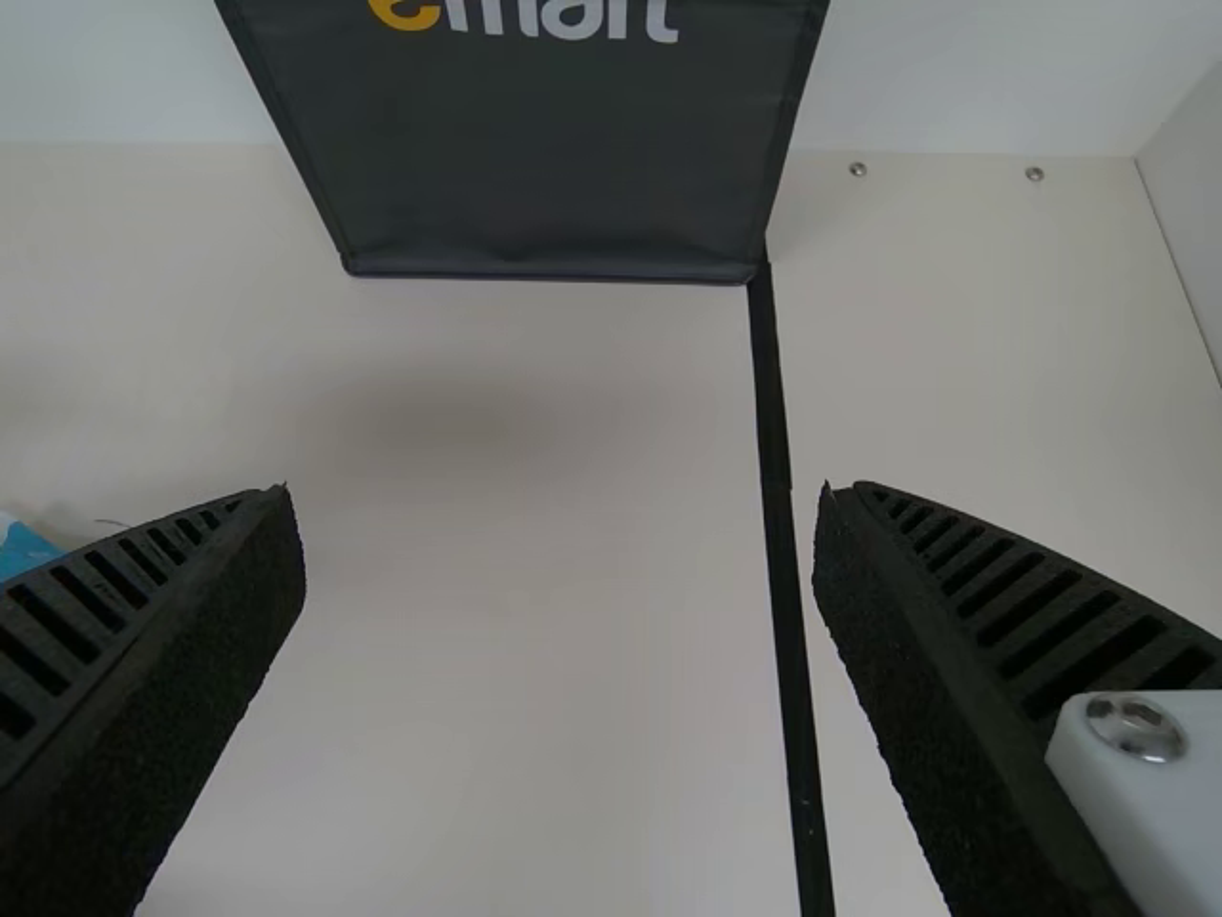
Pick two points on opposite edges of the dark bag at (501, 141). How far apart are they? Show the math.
True size ≈ 29.3 cm
Endpoints: (285, 141), (787, 141)
Size in pixels = 787 − 285 = 502 px
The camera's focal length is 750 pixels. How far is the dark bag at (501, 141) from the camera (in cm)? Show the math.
Distance from the camera = focal length × true size / size in pixels = 750 × 29.3 / 502 = 43.8 cm
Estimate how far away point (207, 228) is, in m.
0.552
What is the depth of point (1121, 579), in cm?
45.9
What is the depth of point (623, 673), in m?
0.426
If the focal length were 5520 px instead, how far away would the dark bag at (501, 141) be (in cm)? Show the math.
Distance from the camera = focal length × true size / size in pixels = 5520 × 29.3 / 502 = 322.2 cm
